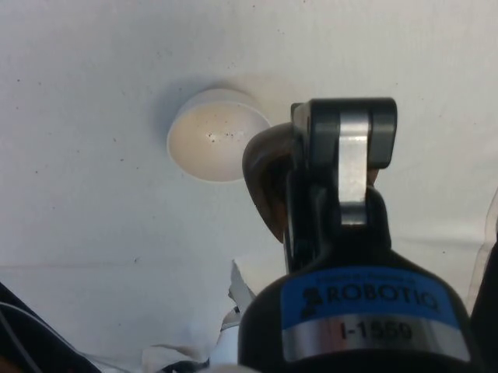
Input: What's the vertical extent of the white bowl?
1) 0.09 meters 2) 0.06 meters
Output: 2) 0.06 meters
